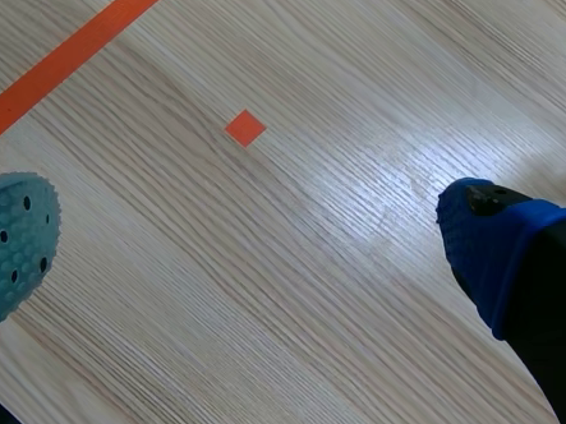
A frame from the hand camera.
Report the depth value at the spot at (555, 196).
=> 35.3 cm
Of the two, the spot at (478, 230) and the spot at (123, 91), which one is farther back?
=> The spot at (123, 91)
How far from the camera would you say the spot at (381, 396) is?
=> 30.9 cm
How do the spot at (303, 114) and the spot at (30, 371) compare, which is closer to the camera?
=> The spot at (30, 371)
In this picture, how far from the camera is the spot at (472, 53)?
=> 36.7 cm
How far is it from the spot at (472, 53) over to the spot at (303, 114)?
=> 14.3 cm
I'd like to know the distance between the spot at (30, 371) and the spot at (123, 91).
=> 17.5 cm
